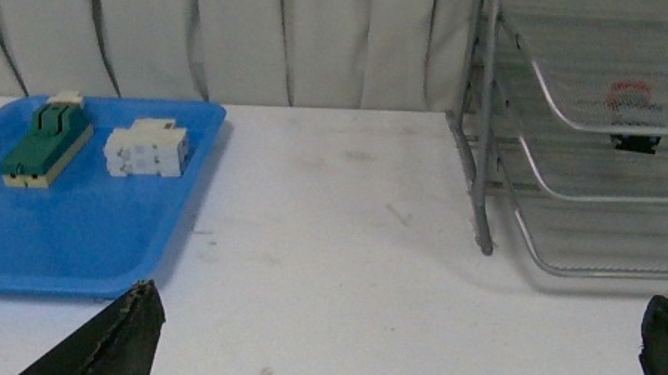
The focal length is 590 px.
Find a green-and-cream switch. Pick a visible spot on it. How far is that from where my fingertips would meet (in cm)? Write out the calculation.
Where the fingertips would meet: at (389, 290), depth: about 10.2 cm
Green-and-cream switch: at (46, 141), depth: about 60.5 cm
Forward = object depth - fingertip depth = 60.5 - 10.2 = 50.3 cm
Right of the fingertips: about -30.8 cm
Down from the fingertips: about -4.6 cm
Total distance = sqrt(forward^2 + right^2 + down^2) = sqrt(50.3^2 + (-30.8)^2 + (-4.6)^2) = 59.2 cm
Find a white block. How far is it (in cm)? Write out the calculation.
Pixel: (147, 147)
Edge pixels: (104, 145), (189, 148)
Apparent size = sqrt((189 - 104)^2 + (148 - 145)^2) = 85 px
Real size: about 8.3 cm
Depth = focal length * real size / apparent size = 590 * 8.3 / 85 = 57.6 cm
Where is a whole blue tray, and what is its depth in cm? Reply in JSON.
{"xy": [28, 202], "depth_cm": 57.0}
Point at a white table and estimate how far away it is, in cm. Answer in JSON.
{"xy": [339, 289], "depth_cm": 47.8}
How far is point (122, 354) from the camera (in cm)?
8.5
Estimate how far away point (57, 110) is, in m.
0.626
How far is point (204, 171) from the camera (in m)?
0.628
